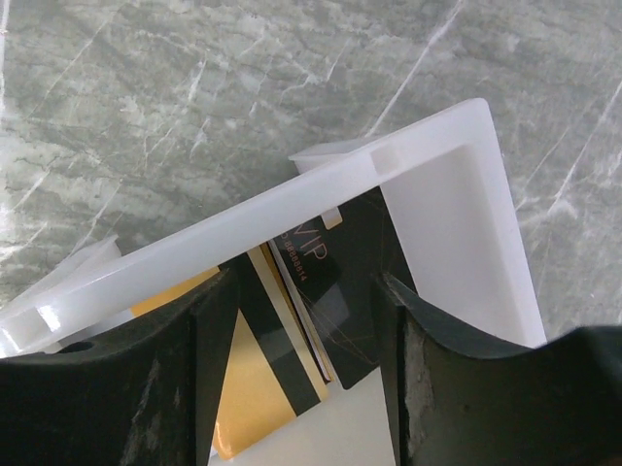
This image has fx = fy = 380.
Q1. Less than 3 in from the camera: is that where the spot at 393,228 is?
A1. No

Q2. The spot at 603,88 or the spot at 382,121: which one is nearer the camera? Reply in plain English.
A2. Of the spot at 603,88 and the spot at 382,121, nearest the camera position is the spot at 382,121.

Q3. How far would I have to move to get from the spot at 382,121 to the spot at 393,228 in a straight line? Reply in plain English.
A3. The Euclidean distance from the spot at 382,121 to the spot at 393,228 measures 2.0 in.

